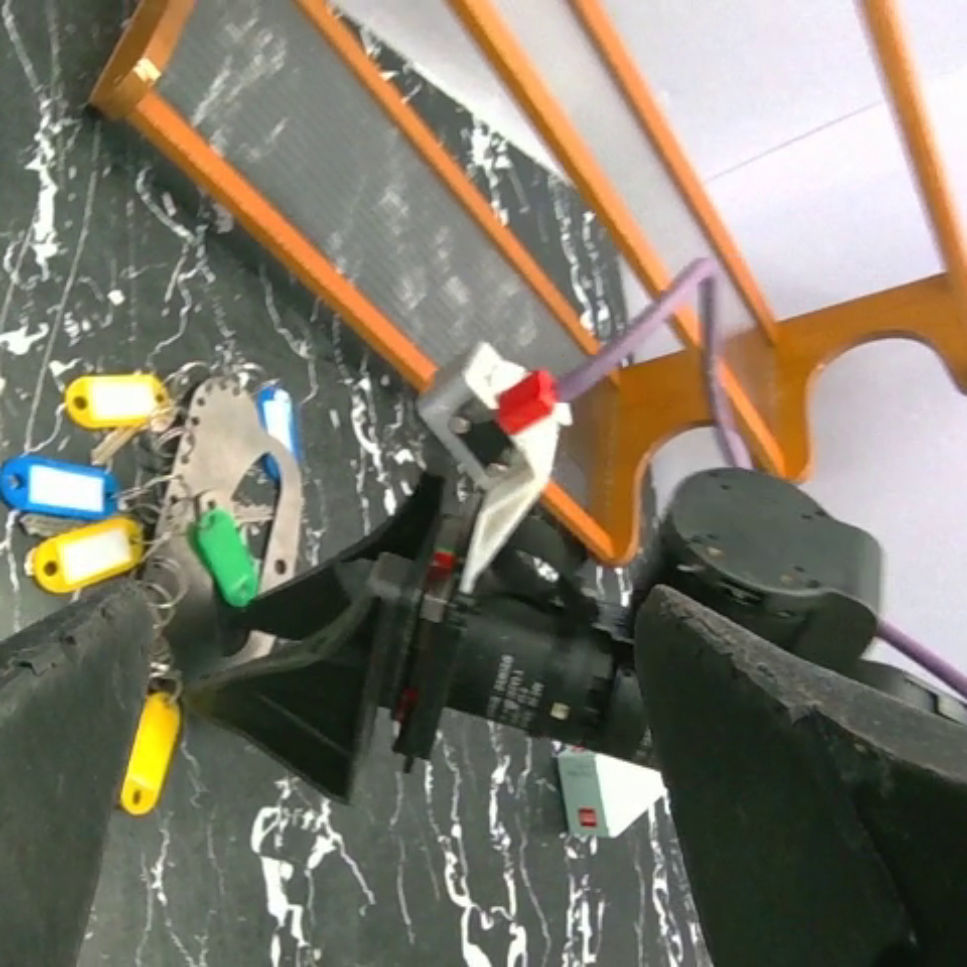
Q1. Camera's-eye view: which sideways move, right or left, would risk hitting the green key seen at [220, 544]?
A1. left

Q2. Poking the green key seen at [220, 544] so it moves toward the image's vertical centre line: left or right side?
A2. left

